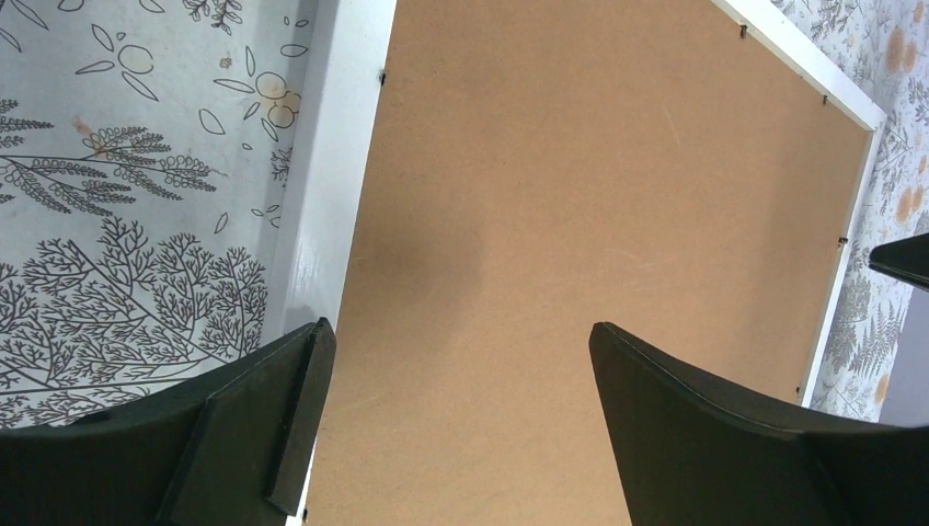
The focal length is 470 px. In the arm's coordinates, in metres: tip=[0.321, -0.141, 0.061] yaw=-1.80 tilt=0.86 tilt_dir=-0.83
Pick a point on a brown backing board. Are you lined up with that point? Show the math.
Brown backing board: at (614, 163)
Spot straight below the gripper: (407, 301)
Offset right in the image ~ 0.108 m
Offset up in the image ~ 0.053 m
Image right, in the arm's axes = (cos(yaw), sin(yaw)) = (cos(-1.80), sin(-1.80)) = (-0.227, -0.974)
Image up, in the arm's axes = (-sin(yaw), cos(yaw)) = (0.974, -0.227)
Move = offset right * image right + offset up * image up = 0.108 * (-0.227, -0.974) + 0.053 * (0.974, -0.227) = (0.027, -0.117) m
New position = tip + move = (0.321, -0.141) + (0.027, -0.117) = (0.348, -0.258) m
Length of the move = sqrt(0.027**2 + (-0.117)**2) = 0.120 m
Lined up (within 0.02 m)? 0.120 >= 0.02, so no
